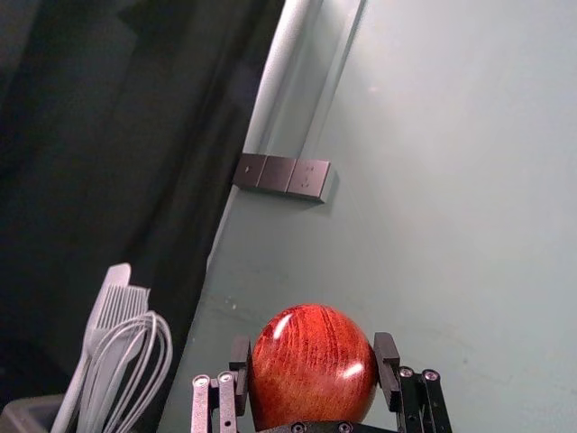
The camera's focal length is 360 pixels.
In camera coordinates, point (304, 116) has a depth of 929 millimeters.
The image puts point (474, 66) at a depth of 732 millimeters.
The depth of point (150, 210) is 838 millimeters.
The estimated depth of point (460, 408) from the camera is 577 millimeters.
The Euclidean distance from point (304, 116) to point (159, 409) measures 811 millimeters.
